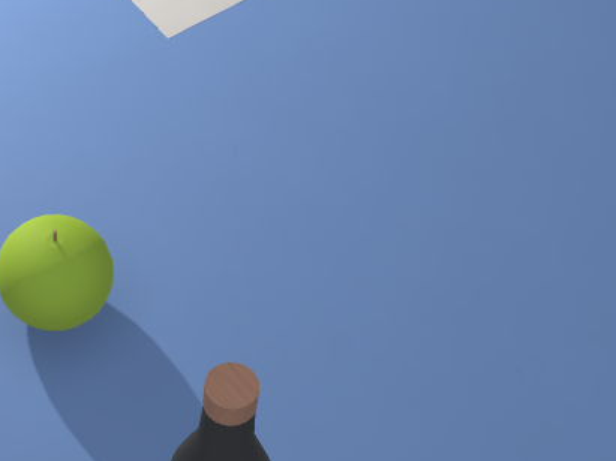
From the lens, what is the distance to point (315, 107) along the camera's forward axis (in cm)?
157.7

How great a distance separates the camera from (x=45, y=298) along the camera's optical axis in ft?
4.541

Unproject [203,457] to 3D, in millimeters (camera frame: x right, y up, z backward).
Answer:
(-59, -127, -1184)

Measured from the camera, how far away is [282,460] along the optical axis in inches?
54.76

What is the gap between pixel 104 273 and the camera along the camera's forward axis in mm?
1402

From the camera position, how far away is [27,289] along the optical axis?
138.4 cm

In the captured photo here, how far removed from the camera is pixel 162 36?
1605 millimetres

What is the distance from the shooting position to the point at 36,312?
1.391 m

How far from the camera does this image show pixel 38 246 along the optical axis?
1.388 meters

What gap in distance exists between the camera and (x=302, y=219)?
151.2cm
